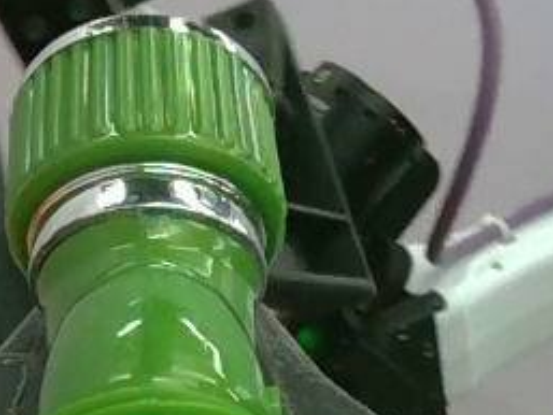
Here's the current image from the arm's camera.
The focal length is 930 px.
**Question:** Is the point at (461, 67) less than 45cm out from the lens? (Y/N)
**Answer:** N.

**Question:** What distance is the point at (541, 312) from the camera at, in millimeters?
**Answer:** 437mm.

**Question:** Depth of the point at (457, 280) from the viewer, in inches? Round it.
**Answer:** 17in.

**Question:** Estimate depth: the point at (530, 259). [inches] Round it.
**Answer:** 17in.

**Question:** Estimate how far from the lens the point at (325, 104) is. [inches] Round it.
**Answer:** 15in.

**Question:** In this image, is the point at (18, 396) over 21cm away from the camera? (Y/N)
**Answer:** N.

